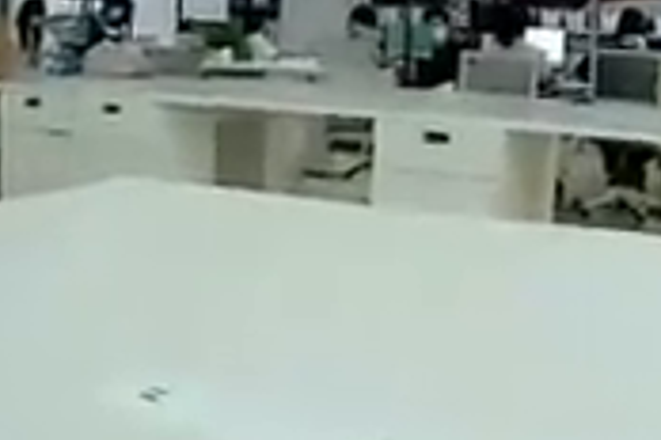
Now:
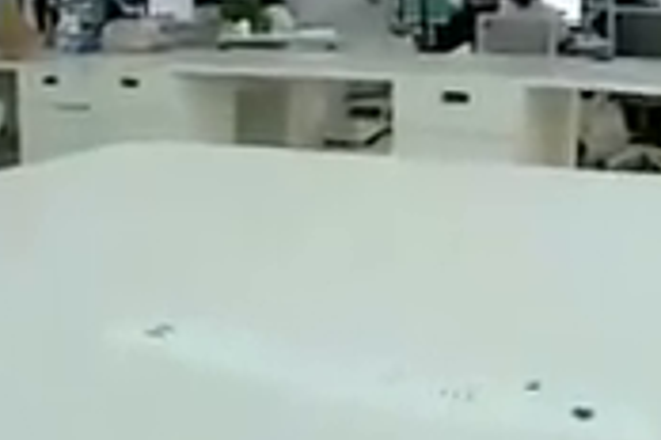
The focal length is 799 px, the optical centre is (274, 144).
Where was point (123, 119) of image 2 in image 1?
[104, 147]
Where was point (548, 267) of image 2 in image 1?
[532, 330]
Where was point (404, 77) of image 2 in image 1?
[385, 114]
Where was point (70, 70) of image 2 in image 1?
[52, 92]
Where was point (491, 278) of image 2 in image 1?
[476, 341]
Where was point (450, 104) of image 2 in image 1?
[431, 144]
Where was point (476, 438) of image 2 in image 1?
out of view
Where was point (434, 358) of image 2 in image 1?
[421, 425]
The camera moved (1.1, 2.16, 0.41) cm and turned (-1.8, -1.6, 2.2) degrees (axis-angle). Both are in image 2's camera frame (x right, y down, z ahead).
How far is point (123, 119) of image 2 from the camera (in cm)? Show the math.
Same point in image 1: (104, 147)
Lens distortion: small
Without the rotation = (104, 147) rotated by (1.8, 1.6, -2.2) degrees = (127, 128)
Disparity in y = 128 - 119 = 9 px, too small to triangulate
Depth ≈ 280.0 cm
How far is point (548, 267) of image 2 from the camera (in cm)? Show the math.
Same point in image 1: (532, 330)
Lens distortion: too large to triangulate
Depth ≈ 51.7 cm
